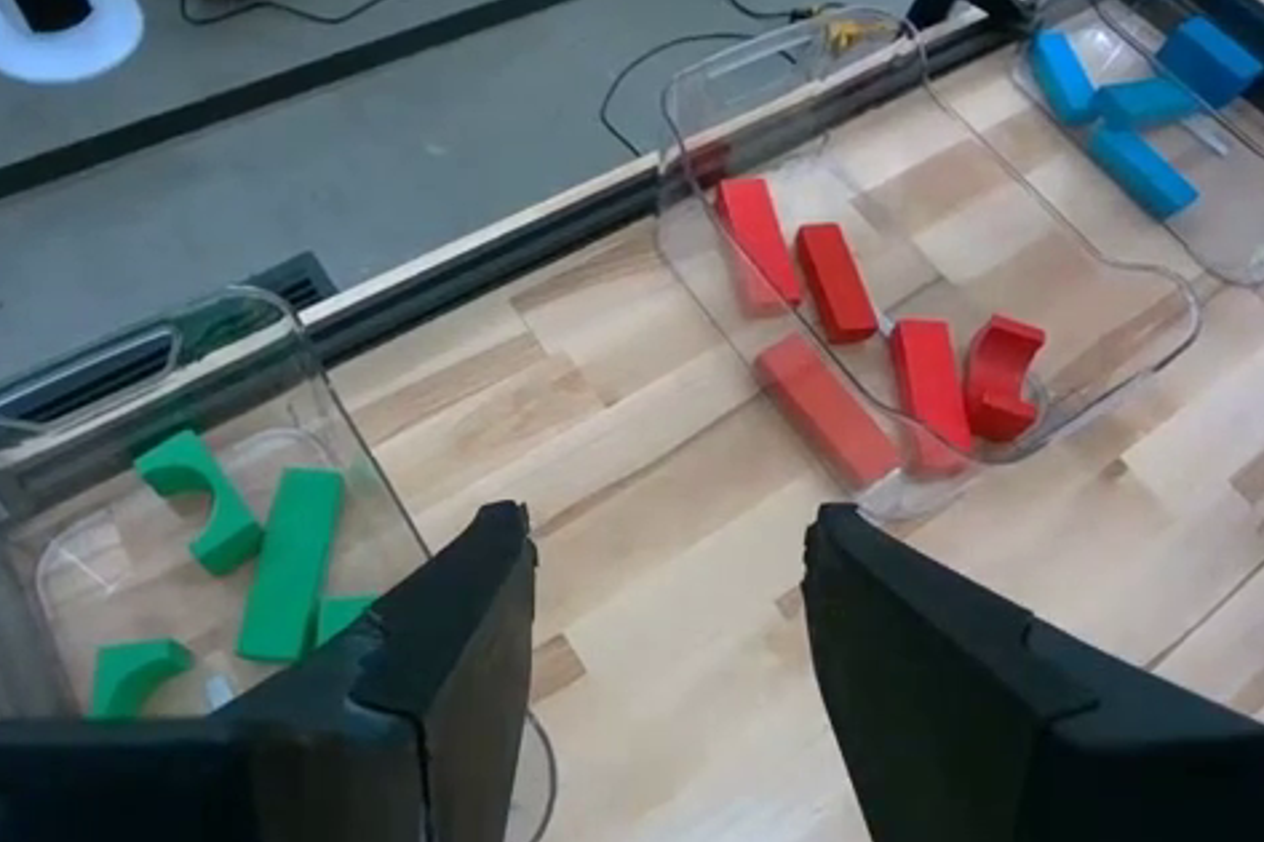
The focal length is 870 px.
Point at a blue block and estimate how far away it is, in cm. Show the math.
Location: (1123, 153)
Edge pixels: (1098, 131), (1180, 208)
Size in pixels = sqrt((1180 - 1098)^2 + (208 - 131)^2) = 112 px
Real size ≈ 7.3 cm
Distance from the camera = focal length * real size / size in pixels = 870 * 7.3 / 112 = 56.7 cm
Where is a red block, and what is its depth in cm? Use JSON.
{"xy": [827, 257], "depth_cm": 51.1}
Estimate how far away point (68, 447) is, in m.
0.416
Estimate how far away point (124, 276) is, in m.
1.459
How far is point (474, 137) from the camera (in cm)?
167.4
